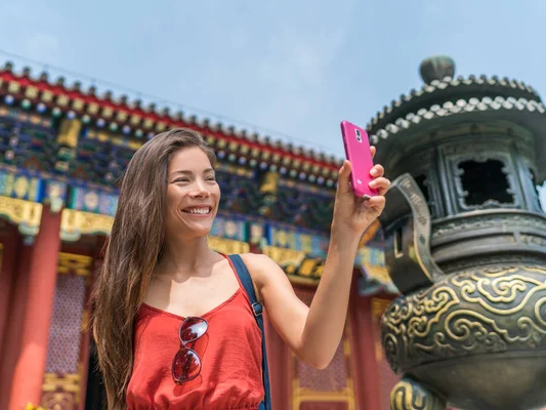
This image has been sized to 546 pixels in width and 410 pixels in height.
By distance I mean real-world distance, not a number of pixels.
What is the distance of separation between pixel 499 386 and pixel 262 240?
177 inches

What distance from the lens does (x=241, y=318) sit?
1071 millimetres

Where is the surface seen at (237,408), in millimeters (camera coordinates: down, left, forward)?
(370, 65, 979)

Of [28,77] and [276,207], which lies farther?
[276,207]

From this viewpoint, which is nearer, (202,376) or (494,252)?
(202,376)

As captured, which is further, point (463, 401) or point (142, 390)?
point (463, 401)

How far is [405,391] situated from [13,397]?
3.69 meters

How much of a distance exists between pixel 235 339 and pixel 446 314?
217 cm

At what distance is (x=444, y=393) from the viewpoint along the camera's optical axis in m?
3.06

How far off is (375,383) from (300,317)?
727cm

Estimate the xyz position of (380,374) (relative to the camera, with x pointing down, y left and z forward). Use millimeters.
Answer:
(2511, -1593, 7969)

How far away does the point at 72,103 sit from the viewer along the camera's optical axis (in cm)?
541

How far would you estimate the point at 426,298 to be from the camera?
307 centimetres

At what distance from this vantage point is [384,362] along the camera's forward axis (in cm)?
818

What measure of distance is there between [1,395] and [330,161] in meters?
4.50

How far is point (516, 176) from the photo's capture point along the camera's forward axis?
3.62 m

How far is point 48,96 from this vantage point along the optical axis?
5.29 meters

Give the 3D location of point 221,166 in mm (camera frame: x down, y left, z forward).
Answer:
(-469, 625, 6561)

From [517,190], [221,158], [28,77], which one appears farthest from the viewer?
[221,158]

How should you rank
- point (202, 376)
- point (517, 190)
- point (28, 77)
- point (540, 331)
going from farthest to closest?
point (28, 77), point (517, 190), point (540, 331), point (202, 376)

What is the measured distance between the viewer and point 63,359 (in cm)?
608

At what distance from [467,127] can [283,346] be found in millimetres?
5053

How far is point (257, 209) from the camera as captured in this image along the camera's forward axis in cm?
718
